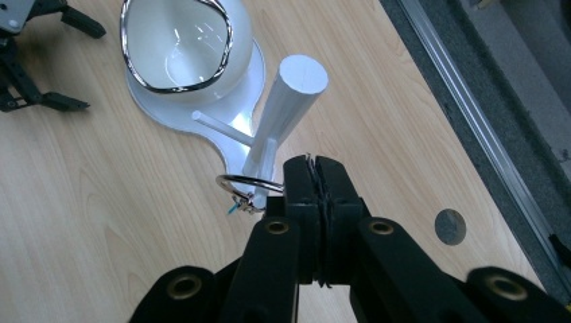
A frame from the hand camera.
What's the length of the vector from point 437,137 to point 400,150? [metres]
Just about 0.063 m.

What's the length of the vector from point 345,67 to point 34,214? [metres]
Just about 0.412 m.

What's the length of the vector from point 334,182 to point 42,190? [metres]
Just about 0.356 m.

